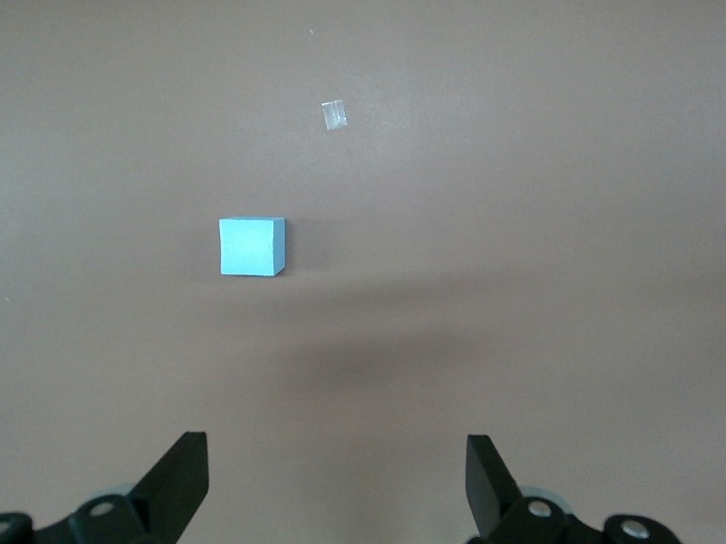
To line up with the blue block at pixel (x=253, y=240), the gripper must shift left.
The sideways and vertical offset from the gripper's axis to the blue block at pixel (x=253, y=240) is 4 in to the left and 3 in up.
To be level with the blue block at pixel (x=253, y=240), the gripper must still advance 13 in.
